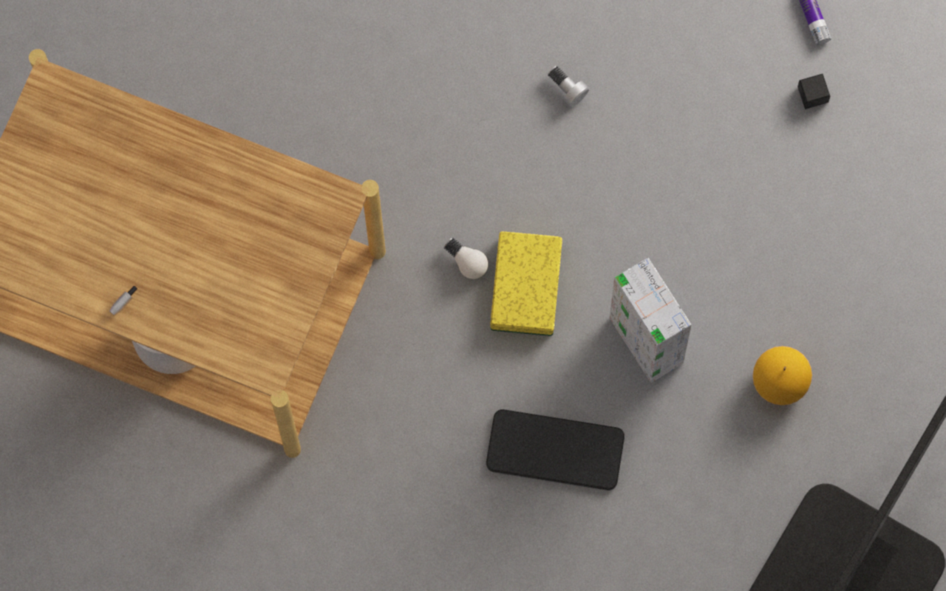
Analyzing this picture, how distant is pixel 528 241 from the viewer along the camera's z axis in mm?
4201

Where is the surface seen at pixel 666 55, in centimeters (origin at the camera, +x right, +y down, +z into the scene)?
(21.6, -26.9, 428.1)

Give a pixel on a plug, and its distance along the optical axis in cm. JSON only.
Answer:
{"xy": [122, 301], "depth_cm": 393.6}

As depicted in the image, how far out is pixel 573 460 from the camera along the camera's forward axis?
4162 millimetres

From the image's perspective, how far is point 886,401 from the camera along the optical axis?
164.74 inches

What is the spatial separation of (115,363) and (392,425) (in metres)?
0.31

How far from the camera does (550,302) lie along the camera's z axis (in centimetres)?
418.5

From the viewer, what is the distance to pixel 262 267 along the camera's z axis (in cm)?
395.5

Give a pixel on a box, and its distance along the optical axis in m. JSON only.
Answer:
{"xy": [650, 320], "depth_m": 4.020}

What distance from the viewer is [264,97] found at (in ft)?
14.02

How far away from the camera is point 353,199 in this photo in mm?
3972

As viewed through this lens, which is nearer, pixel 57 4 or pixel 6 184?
pixel 6 184

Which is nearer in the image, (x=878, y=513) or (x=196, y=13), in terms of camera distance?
(x=878, y=513)

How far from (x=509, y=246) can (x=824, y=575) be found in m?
0.50

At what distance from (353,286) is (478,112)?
243 millimetres

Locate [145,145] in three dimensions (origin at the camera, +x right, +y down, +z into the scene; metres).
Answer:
(-0.340, -0.156, 3.987)

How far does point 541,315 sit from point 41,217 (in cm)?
57.2

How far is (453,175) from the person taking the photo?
13.940ft
